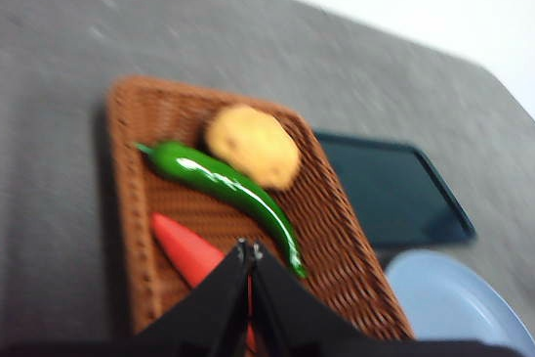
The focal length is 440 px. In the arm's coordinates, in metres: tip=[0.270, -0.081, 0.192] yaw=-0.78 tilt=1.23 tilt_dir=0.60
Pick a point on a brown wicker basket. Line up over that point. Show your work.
Brown wicker basket: at (126, 185)
Going straight down, the gripper lands: below the image
Error right in the image ≈ -0.030 m
Error up in the image ≈ 0.118 m
Image right, in the arm's axes = (cos(yaw), sin(yaw)) = (cos(-0.78), sin(-0.78)) = (0.711, -0.703)
Image up, in the arm's axes = (-sin(yaw), cos(yaw)) = (0.703, 0.711)
Move = error right × image right + error up × image up = -0.030 × (0.711, -0.703) + 0.118 × (0.703, 0.711) = (0.062, 0.105) m
New position = tip + move = (0.270, -0.081) + (0.062, 0.105) = (0.332, 0.024) m
Distance to move = √(0.062² + 0.105²) = 0.122 m
Lined up before the move (within 0.02 m)? 0.122 ≥ 0.02, so no
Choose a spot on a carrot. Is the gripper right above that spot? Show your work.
Carrot: at (185, 247)
Going straight down, the gripper lands: below the image
Error right in the image ≈ 0.022 m
Error up in the image ≈ 0.107 m
Image right, in the arm's axes = (cos(yaw), sin(yaw)) = (cos(-0.78), sin(-0.78)) = (0.711, -0.703)
Image up, in the arm's axes = (-sin(yaw), cos(yaw)) = (0.703, 0.711)
Move = error right × image right + error up × image up = 0.022 × (0.711, -0.703) + 0.107 × (0.703, 0.711) = (0.091, 0.061) m
New position = tip + move = (0.270, -0.081) + (0.091, 0.061) = (0.361, -0.020) m
Distance to move = √(0.091² + 0.061²) = 0.110 m
Lined up (within 0.02 m)? 0.110 ≥ 0.02, so no
